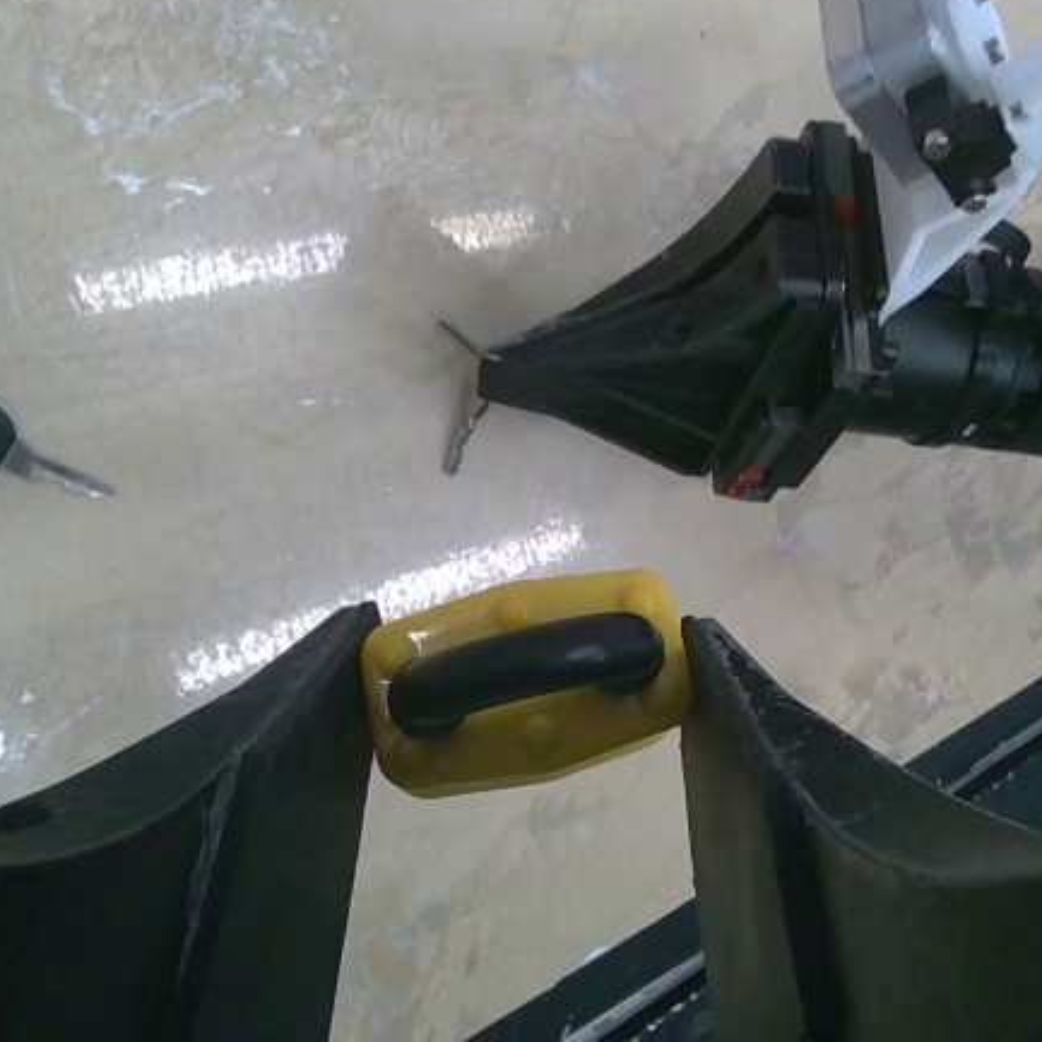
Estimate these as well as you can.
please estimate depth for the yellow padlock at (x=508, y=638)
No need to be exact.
12 cm
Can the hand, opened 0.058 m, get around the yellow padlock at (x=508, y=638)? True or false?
true
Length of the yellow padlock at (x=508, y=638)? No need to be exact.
4 cm
